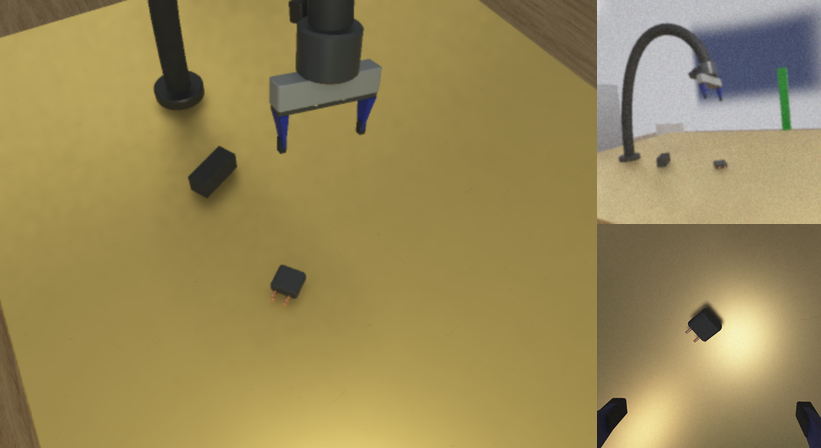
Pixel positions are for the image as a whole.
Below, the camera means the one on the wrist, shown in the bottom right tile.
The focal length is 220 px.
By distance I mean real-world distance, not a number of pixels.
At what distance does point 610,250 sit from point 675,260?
100 millimetres

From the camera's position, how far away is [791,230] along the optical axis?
26.3 cm

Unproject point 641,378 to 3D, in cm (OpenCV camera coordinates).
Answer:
(-12.8, 8.2, 43.7)

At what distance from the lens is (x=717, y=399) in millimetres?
411

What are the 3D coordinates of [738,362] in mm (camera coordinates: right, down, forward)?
(50, 46, 366)

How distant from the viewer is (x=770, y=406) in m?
0.387

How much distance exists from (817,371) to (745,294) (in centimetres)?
17.1

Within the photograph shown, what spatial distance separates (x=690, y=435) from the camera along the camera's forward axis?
47.4 cm

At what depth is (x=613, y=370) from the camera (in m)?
0.446

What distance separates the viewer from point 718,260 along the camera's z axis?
0.996 ft

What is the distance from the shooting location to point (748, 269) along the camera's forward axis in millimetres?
298

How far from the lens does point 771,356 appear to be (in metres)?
0.344

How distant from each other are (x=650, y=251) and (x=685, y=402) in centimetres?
27.6

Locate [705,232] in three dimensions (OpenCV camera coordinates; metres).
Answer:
(-0.004, -0.138, 0.293)

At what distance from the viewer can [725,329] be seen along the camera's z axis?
34.5 centimetres

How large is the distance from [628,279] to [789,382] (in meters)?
0.305

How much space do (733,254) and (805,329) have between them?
15.0 centimetres
